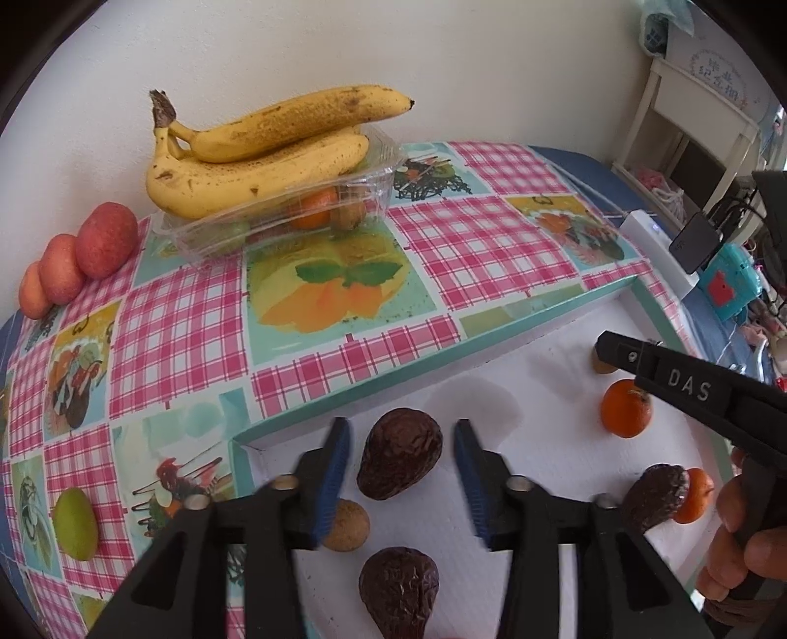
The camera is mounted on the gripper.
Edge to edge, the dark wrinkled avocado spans 3cm.
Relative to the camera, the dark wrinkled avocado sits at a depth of 11cm.
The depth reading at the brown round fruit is 11cm.
